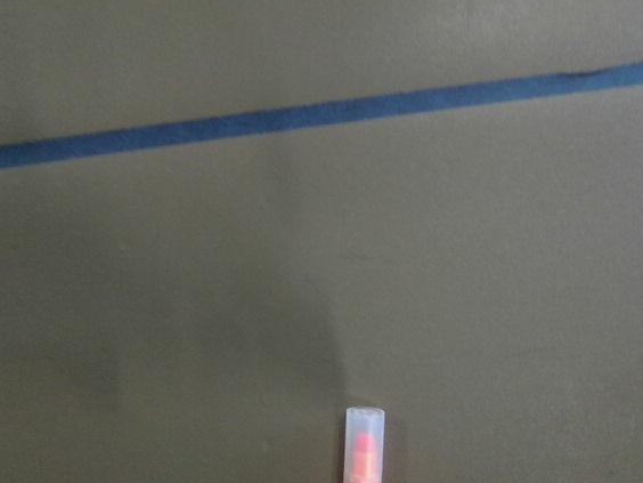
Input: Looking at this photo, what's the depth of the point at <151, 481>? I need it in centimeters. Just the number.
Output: 21.9
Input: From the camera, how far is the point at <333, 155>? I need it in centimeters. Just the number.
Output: 22.8
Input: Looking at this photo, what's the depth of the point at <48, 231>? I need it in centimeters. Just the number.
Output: 22.4
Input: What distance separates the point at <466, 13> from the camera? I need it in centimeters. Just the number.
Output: 23.3
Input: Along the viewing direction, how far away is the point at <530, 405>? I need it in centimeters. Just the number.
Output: 22.4
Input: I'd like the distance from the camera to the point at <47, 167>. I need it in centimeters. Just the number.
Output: 22.5
